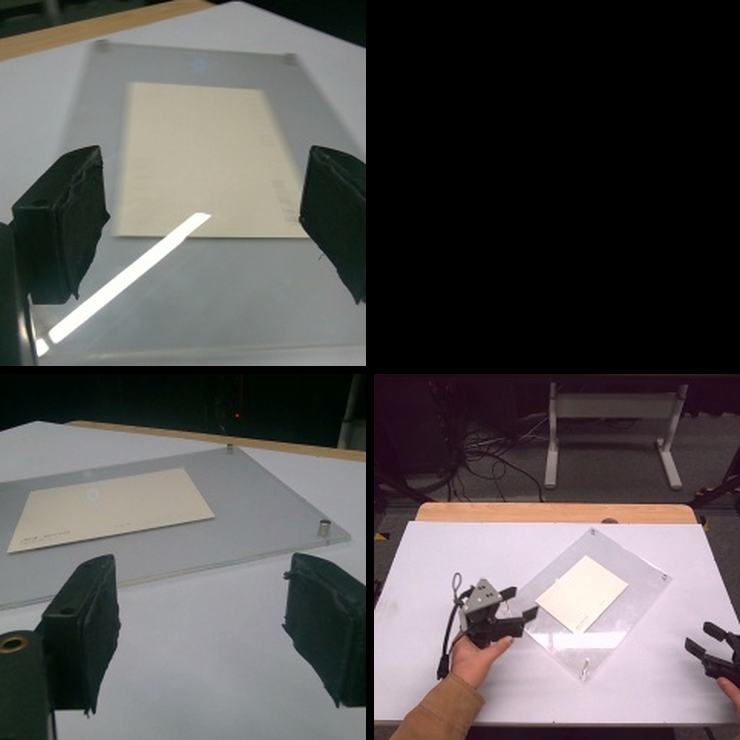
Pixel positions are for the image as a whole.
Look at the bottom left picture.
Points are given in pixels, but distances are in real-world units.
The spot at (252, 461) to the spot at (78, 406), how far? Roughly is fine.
117 centimeters.

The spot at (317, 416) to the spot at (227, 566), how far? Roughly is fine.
163 centimeters.

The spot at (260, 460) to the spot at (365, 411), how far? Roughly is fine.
141 centimeters.

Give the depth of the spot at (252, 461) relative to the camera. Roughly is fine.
42 centimeters.

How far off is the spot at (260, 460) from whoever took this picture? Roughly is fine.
43 centimeters.

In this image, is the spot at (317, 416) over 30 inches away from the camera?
Yes.

